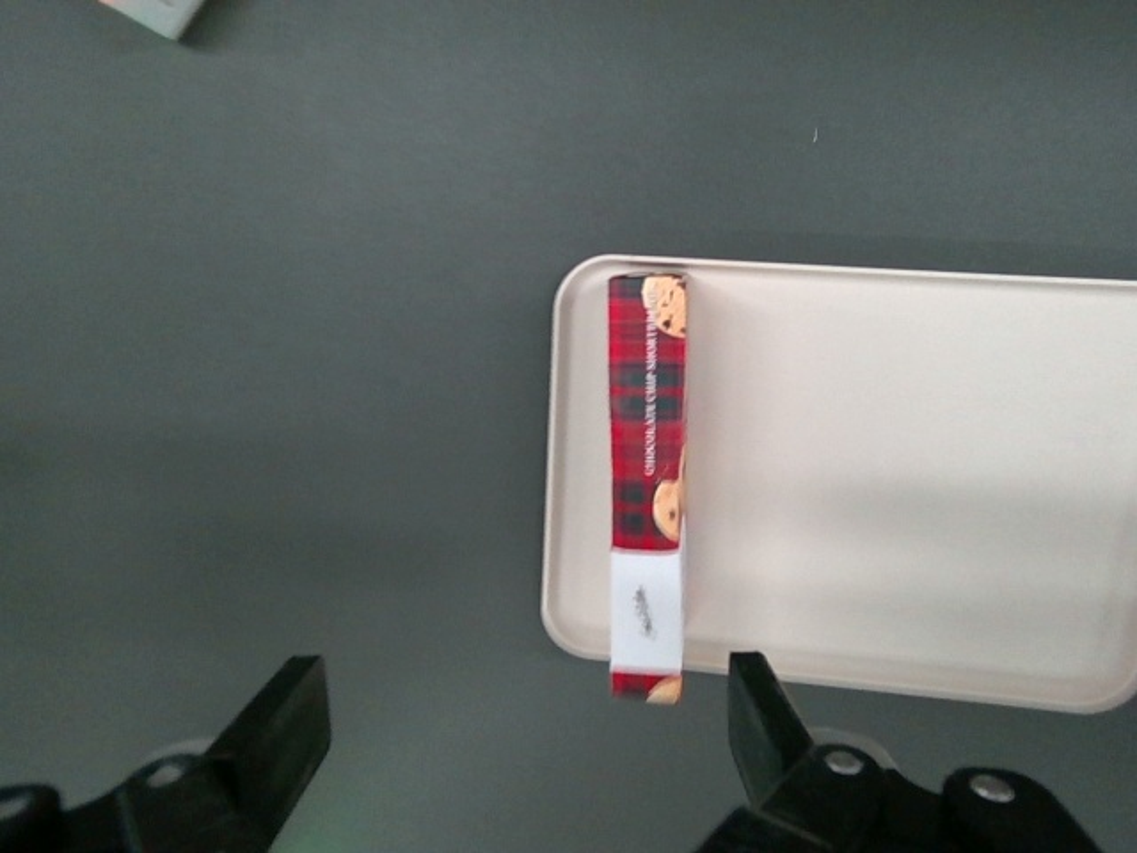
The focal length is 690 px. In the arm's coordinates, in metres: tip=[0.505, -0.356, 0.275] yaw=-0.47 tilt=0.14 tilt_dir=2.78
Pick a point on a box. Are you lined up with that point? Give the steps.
Box: at (647, 484)
Spot straight below the gripper: (609, 444)
Error right in the picture ≈ 0.024 m
Error up in the picture ≈ -0.010 m
Picture right, in the arm's axes = (cos(yaw), sin(yaw)) = (cos(-0.47), sin(-0.47)) = (0.892, -0.453)
Picture up, in the arm's axes = (-sin(yaw), cos(yaw)) = (0.453, 0.892)
Move = error right * picture right + error up * picture up = 0.024 * (0.892, -0.453) + (-0.010) * (0.453, 0.892) = (0.017, -0.020) m
Goal = tip + move = (0.505, -0.356) + (0.017, -0.020) = (0.522, -0.376) m
Length of the move = sqrt(0.017^2 + (-0.020)^2) = 0.026 m
Lined up (within 0.02 m)? 0.026 >= 0.02, so no
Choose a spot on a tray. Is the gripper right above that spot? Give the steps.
Tray: at (924, 480)
Spot straight below the gripper: (609, 444)
Error right in the picture ≈ 0.184 m
Error up in the picture ≈ -0.019 m
Picture right, in the arm's axes = (cos(yaw), sin(yaw)) = (cos(-0.47), sin(-0.47)) = (0.892, -0.453)
Picture up, in the arm's axes = (-sin(yaw), cos(yaw)) = (0.453, 0.892)
Move = error right * picture right + error up * picture up = 0.184 * (0.892, -0.453) + (-0.019) * (0.453, 0.892) = (0.156, -0.100) m
Goal = tip + move = (0.505, -0.356) + (0.156, -0.100) = (0.661, -0.456) m
Length of the move = sqrt(0.156^2 + (-0.100)^2) = 0.185 m
Lined up (within 0.02 m)? 0.185 >= 0.02, so no
